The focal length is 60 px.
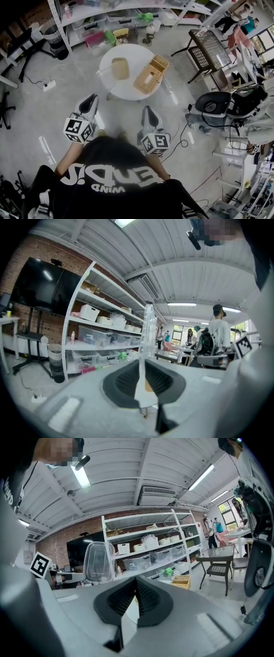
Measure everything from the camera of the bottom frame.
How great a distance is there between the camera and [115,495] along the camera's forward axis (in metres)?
1.739

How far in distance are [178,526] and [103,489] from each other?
2378 mm

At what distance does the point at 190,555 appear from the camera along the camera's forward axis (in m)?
1.848

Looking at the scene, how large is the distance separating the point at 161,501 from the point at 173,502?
69.1cm

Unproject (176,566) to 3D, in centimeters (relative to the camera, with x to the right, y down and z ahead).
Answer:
(97.4, 47.5, 136.2)

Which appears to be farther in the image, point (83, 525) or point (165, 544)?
point (83, 525)

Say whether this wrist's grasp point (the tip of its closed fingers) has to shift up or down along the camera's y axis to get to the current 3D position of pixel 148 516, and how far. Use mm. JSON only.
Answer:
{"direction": "up", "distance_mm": 841}

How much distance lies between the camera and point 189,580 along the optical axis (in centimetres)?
33.7

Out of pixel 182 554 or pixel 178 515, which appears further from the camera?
pixel 178 515

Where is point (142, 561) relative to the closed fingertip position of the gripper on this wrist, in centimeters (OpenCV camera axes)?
(15.0, 25.5, 118.0)

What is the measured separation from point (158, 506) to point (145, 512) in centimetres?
60.8

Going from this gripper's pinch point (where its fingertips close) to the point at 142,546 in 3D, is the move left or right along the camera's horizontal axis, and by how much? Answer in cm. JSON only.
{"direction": "right", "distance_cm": 15.6}

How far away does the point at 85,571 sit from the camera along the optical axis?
0.206 m

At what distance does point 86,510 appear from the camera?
1865 mm

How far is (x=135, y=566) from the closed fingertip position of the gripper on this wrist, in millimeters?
1306

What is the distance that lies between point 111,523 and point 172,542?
1.589 metres

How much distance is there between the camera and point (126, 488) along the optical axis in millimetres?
1550

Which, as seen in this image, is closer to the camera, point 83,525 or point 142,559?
point 142,559

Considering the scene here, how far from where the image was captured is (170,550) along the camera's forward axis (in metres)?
1.418

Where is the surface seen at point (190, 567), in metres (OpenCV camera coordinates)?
(1.511, 0.576, 1.441)

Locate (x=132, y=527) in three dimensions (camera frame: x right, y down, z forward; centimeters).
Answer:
(-9.0, -61.6, 204.3)

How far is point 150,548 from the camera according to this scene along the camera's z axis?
4.531ft

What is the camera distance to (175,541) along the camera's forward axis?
60.14 inches

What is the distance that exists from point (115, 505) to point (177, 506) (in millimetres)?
2610

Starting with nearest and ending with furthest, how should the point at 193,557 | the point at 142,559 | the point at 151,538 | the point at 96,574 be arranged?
the point at 96,574 < the point at 142,559 < the point at 151,538 < the point at 193,557

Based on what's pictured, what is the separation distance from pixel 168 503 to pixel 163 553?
6.960ft

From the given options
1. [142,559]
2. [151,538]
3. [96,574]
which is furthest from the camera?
[151,538]
